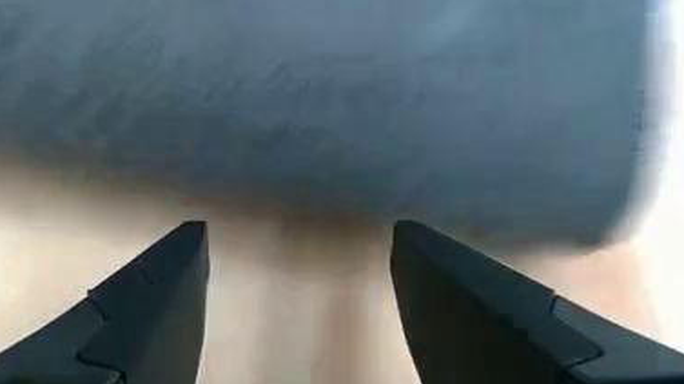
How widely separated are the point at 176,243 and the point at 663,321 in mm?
117

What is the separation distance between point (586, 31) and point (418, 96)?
46mm

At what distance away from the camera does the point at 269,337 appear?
119 millimetres

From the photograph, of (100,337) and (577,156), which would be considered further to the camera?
(577,156)

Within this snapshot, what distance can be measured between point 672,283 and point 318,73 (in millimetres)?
101

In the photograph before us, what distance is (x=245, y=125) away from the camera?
0.388ft

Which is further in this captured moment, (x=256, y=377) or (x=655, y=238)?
(x=655, y=238)

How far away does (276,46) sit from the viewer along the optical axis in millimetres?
119

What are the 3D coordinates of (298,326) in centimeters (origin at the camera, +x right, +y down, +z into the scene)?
(-0.9, 2.7, 12.2)

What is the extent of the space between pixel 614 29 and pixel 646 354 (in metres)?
0.097

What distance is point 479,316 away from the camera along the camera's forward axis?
0.079m

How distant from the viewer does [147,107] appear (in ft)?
0.375

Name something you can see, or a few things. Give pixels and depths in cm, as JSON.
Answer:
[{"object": "roll", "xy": [271, 55], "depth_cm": 11.8}]

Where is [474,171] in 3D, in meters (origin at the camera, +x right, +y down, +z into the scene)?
(0.028, -0.005, 0.131)

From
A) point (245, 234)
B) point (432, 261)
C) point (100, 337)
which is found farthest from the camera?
point (245, 234)

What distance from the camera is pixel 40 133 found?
0.113m

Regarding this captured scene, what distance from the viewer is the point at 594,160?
0.443 feet

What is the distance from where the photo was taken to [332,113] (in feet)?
0.397
